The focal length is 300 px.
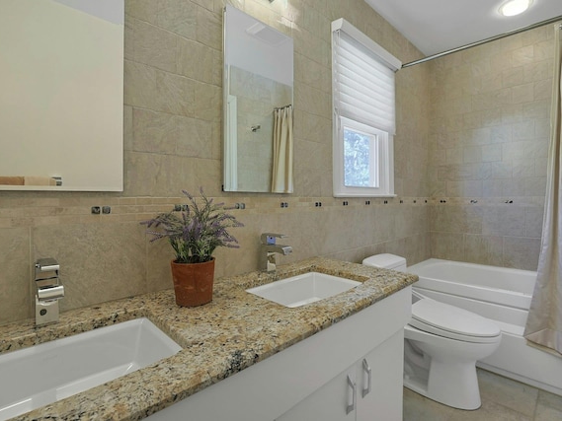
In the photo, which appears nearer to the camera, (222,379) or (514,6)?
(222,379)

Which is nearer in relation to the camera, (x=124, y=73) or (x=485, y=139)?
(x=124, y=73)

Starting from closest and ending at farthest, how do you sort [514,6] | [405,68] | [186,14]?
[186,14]
[514,6]
[405,68]

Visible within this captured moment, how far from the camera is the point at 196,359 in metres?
0.62

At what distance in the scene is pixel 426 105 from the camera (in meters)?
2.87

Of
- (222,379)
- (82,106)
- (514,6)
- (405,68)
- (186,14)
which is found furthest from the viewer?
(405,68)

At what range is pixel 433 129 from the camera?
2.93 meters

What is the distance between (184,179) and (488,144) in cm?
272

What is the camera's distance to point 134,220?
1024 millimetres

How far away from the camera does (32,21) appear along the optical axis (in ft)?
2.77

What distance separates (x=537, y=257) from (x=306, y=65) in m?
2.40

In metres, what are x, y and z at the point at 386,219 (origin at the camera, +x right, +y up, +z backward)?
(0.83, -0.07, -2.28)

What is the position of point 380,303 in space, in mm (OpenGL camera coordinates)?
(366, -339, -1064)

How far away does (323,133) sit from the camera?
1.74 meters

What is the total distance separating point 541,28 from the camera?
2.33 metres

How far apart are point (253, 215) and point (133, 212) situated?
0.51m

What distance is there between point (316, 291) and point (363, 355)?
1.42 feet

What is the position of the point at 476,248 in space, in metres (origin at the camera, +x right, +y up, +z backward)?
(1.83, -0.36, -2.69)

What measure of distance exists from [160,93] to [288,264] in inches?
37.2

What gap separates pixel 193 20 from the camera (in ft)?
3.81

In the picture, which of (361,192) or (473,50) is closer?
(361,192)

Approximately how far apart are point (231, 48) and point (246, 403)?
128cm

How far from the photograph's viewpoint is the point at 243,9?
1333mm
